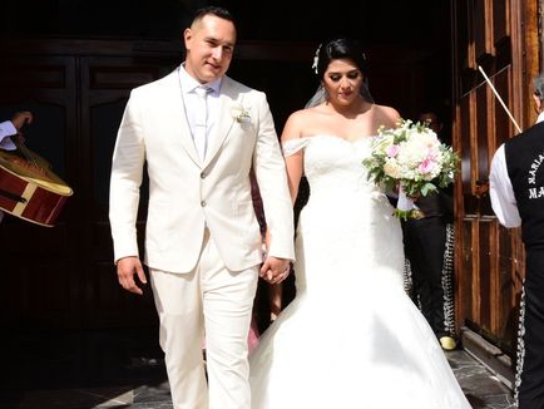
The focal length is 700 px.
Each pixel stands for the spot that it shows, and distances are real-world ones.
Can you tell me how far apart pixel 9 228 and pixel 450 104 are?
186 inches

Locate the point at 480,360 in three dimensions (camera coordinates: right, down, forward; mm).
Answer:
(1680, 1256, 5614)

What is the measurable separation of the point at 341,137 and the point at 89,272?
4586mm

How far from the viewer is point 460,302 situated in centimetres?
597

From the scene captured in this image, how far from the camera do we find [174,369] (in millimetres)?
3482

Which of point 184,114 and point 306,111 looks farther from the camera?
point 306,111

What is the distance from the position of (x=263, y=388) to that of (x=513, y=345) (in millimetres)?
2190

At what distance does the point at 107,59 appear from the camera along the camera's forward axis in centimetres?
763

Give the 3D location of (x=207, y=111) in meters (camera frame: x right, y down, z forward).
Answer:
(-0.31, -0.45, 3.39)

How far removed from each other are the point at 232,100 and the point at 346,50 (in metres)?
0.78

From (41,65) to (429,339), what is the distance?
557 centimetres

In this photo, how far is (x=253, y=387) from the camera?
360cm

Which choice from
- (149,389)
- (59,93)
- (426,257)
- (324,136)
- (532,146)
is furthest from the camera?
(59,93)

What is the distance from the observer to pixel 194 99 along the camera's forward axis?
340 centimetres

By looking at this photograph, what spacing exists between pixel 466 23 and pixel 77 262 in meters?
4.71

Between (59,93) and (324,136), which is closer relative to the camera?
(324,136)

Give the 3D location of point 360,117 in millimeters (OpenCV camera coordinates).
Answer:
(505, -498, 4010)

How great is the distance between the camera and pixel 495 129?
16.1 ft

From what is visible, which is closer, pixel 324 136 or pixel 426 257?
pixel 324 136

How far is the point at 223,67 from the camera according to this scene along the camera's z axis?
3.38m

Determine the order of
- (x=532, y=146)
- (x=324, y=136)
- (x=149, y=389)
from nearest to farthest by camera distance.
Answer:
(x=532, y=146) → (x=324, y=136) → (x=149, y=389)

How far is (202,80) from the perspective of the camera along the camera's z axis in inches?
135

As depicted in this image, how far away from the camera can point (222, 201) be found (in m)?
3.33
